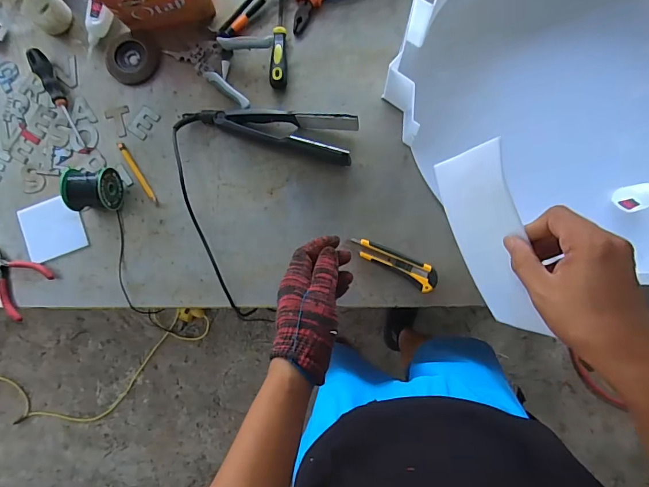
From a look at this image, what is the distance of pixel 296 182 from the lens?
68.4cm

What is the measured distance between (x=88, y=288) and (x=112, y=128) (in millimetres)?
288

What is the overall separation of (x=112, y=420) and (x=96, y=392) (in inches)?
4.64

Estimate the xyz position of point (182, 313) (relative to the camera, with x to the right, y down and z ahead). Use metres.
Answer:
(-0.502, 0.247, 1.403)

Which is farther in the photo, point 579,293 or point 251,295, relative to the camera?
point 251,295

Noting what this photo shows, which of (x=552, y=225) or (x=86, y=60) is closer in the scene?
(x=552, y=225)

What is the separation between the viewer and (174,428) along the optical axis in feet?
4.649

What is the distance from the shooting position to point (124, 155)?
0.710 m

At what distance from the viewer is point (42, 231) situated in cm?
70.1

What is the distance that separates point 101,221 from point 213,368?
879mm

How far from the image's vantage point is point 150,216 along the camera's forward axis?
0.699m

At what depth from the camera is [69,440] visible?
1435 mm

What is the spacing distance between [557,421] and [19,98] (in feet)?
5.621

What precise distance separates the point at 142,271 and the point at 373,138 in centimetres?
46.2

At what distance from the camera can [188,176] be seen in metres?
0.701

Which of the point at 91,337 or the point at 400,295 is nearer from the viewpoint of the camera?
the point at 400,295

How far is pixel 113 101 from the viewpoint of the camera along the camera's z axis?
0.716 metres

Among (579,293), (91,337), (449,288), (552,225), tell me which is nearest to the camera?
(579,293)

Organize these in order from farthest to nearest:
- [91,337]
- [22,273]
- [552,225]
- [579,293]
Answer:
1. [91,337]
2. [22,273]
3. [552,225]
4. [579,293]

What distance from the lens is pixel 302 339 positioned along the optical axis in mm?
383

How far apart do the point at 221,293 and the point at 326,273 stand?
310 millimetres

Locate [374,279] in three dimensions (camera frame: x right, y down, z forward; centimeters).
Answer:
(8.3, 6.1, 66.1)

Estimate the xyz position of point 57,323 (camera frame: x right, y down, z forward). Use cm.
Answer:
(-97.1, 29.2, 144.5)
